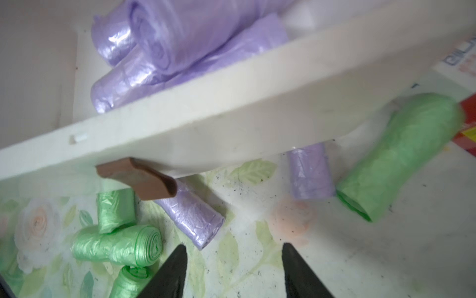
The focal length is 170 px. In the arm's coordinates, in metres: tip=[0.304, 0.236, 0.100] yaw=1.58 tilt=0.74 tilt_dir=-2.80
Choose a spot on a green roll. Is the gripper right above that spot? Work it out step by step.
Green roll: pixel (401, 154)
Where the gripper would land: (258, 225)
Error right in the image: about 0.119 m
Error up in the image: about 0.060 m
Image right, in the arm's axes = (cos(yaw), sin(yaw)) = (cos(1.58), sin(1.58)) = (-0.009, 1.000)
Image up, in the arm's axes = (-sin(yaw), cos(yaw)) = (-1.000, -0.009)
Move = error right * image right + error up * image up = 0.119 * (-0.009, 1.000) + 0.060 * (-1.000, -0.009) = (-0.061, 0.118) m
Target = tip + move = (0.304, 0.236) + (-0.061, 0.118) = (0.243, 0.354) m
Length of the move = sqrt((-0.061)^2 + 0.118^2) = 0.133 m
Lined up (within 0.02 m)? 0.133 >= 0.02, so no
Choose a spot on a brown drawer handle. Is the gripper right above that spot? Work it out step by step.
Brown drawer handle: pixel (139, 178)
Where the gripper would land: (258, 225)
Error right in the image: about -0.038 m
Error up in the image: about 0.036 m
Image right, in the arm's axes = (cos(yaw), sin(yaw)) = (cos(1.58), sin(1.58)) = (-0.009, 1.000)
Image up, in the arm's axes = (-sin(yaw), cos(yaw)) = (-1.000, -0.009)
Move = error right * image right + error up * image up = -0.038 * (-0.009, 1.000) + 0.036 * (-1.000, -0.009) = (-0.036, -0.038) m
Target = tip + move = (0.304, 0.236) + (-0.036, -0.038) = (0.268, 0.198) m
Length of the move = sqrt((-0.036)^2 + (-0.038)^2) = 0.052 m
Lined up (within 0.02 m)? 0.052 >= 0.02, so no
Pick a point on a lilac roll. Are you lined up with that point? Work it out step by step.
Lilac roll: pixel (191, 213)
Where the gripper would land: (258, 225)
Error right in the image: about -0.063 m
Error up in the image: about 0.013 m
Image right, in the arm's axes = (cos(yaw), sin(yaw)) = (cos(1.58), sin(1.58)) = (-0.009, 1.000)
Image up, in the arm's axes = (-sin(yaw), cos(yaw)) = (-1.000, -0.009)
Move = error right * image right + error up * image up = -0.063 * (-0.009, 1.000) + 0.013 * (-1.000, -0.009) = (-0.012, -0.063) m
Target = tip + move = (0.304, 0.236) + (-0.012, -0.063) = (0.292, 0.173) m
Length of the move = sqrt((-0.012)^2 + (-0.063)^2) = 0.064 m
Lined up (within 0.02 m)? 0.064 >= 0.02, so no
